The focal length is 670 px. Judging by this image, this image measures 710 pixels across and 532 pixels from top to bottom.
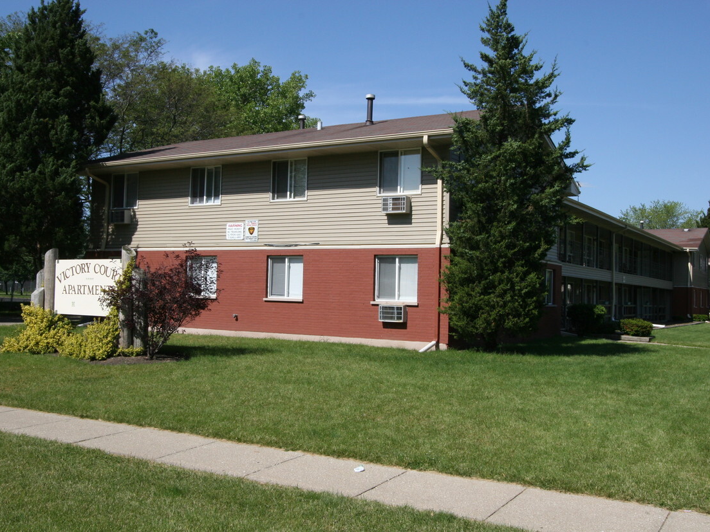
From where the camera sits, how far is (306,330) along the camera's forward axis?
18652 mm

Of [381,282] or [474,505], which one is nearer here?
[474,505]

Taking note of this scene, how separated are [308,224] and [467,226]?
16.8 feet

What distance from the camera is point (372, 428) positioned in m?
7.90

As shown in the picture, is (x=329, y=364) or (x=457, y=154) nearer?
(x=329, y=364)

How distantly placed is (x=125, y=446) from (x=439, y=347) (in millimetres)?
10435

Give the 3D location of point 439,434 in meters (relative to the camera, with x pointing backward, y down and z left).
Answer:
(-7.63, 1.93, -0.97)

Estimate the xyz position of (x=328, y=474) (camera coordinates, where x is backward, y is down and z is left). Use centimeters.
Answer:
(-626, 195, 25)

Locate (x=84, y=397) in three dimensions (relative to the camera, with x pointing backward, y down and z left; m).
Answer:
(-9.67, 1.90, 3.89)

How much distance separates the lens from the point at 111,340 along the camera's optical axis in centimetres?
1359

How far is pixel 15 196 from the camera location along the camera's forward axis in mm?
22205

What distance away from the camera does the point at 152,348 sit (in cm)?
1358

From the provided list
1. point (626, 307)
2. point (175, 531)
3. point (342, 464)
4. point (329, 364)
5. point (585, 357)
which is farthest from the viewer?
point (626, 307)

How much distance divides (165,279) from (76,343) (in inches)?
90.2

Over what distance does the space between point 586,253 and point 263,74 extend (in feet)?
114

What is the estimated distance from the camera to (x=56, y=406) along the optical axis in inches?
358

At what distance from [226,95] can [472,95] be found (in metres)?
39.5

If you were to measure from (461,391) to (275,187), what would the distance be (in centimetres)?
1090

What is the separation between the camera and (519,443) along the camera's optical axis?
7.21 m

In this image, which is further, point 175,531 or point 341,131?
point 341,131

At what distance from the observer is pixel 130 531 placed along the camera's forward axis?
4.60m

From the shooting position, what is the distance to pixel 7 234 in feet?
74.8

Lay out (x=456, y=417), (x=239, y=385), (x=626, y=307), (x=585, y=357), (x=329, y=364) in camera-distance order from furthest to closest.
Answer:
(x=626, y=307) → (x=585, y=357) → (x=329, y=364) → (x=239, y=385) → (x=456, y=417)
